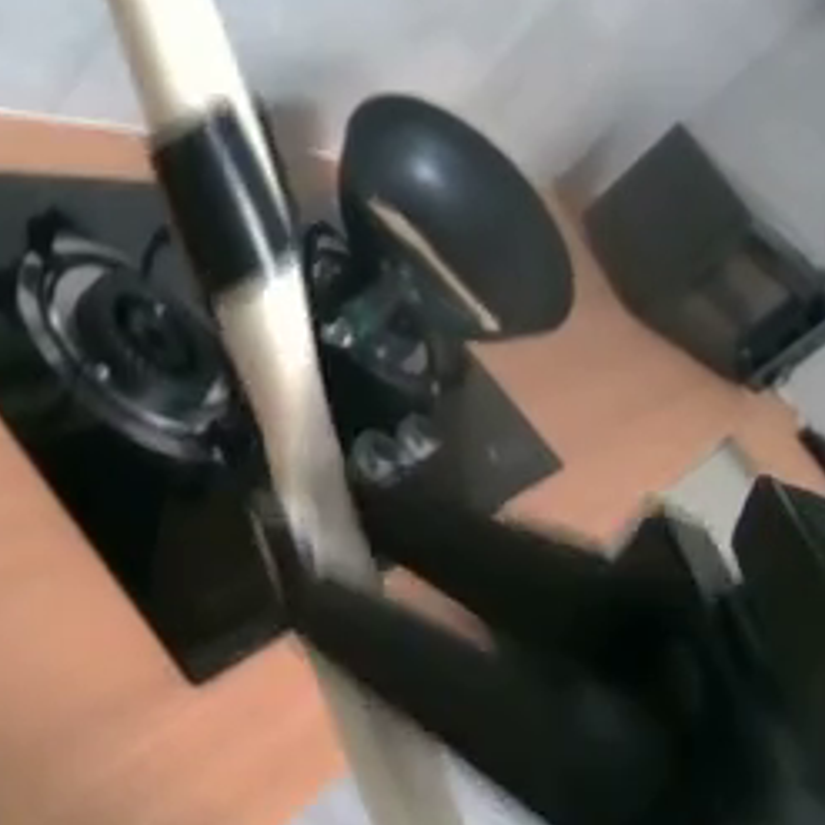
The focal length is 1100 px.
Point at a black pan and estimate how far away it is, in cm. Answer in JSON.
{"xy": [439, 202], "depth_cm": 107.9}
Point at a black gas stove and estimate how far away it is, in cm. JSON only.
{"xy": [38, 262], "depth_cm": 77.7}
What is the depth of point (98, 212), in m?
0.868
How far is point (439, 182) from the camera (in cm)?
107.7
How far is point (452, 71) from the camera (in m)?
1.239
